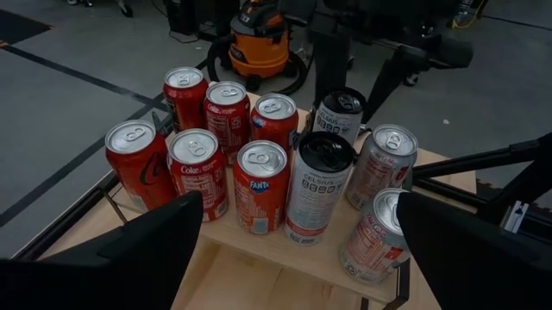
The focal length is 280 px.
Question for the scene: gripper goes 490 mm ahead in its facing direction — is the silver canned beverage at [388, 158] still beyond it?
No

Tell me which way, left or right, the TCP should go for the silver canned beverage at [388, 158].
Right

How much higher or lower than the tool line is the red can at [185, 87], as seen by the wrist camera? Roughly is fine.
Up 15 mm

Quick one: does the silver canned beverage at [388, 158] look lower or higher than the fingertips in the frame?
Higher

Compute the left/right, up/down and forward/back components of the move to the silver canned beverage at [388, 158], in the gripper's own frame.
Right 121 mm, down 58 mm, forward 216 mm

